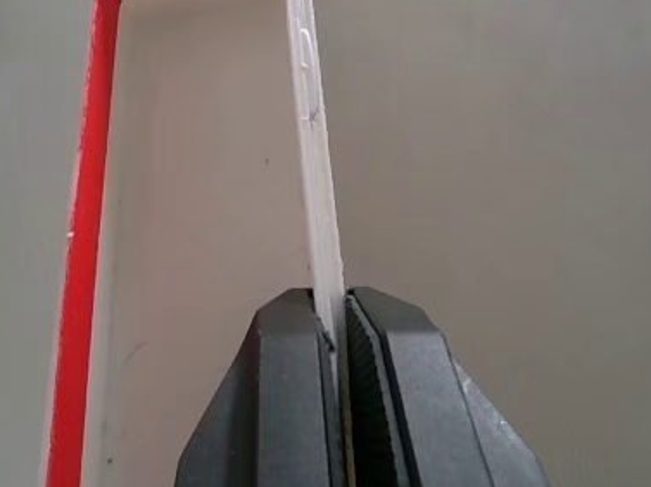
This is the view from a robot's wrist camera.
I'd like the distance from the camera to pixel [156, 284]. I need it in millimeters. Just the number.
117
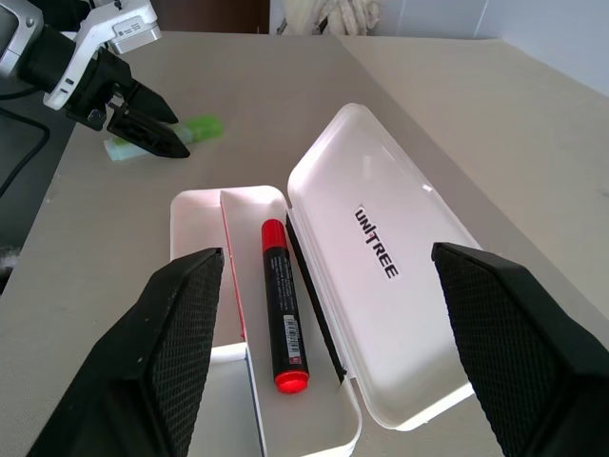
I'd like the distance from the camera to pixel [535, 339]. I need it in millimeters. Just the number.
62
